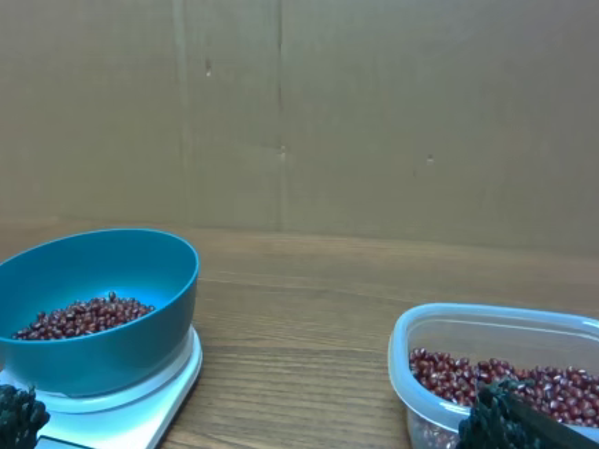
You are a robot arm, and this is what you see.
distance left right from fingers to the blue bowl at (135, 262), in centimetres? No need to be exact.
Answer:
For the blue bowl: 11 cm left.
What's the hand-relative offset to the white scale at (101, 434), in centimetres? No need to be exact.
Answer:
You'd move 10 cm left, 17 cm down and 15 cm forward.
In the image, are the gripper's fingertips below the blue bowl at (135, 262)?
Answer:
Yes.
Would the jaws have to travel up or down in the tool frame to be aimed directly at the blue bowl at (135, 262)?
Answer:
In the end effector's frame, pointing straight at the blue bowl at (135, 262) requires the gripper to move down.
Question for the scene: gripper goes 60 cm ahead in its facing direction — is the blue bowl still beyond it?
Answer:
No.
